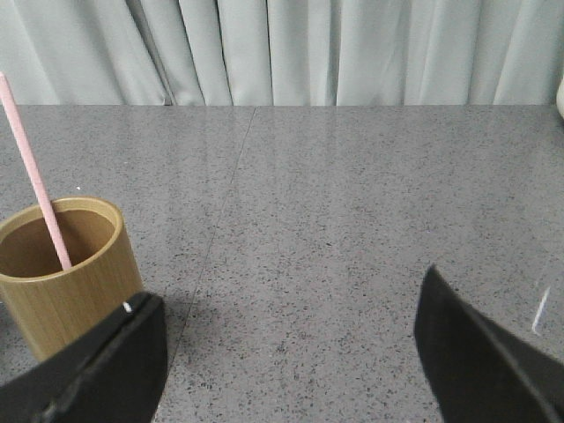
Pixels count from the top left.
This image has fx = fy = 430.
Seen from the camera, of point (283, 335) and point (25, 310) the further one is point (283, 335).
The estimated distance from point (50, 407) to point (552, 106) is 816 mm.
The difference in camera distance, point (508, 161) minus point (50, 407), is 505 mm.
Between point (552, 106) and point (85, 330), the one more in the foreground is point (85, 330).
